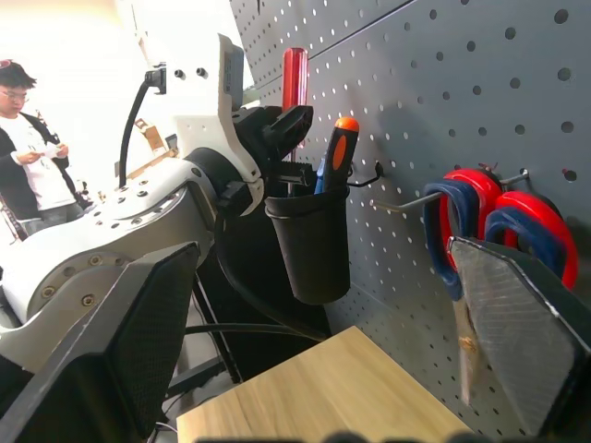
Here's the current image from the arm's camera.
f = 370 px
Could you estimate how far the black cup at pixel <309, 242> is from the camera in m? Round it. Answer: 0.32 meters
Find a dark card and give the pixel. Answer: The camera can't see the dark card from here.
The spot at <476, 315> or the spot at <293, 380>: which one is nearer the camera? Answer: The spot at <476, 315>
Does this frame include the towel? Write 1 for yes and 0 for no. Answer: 0
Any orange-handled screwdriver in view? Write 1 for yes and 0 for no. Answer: 1
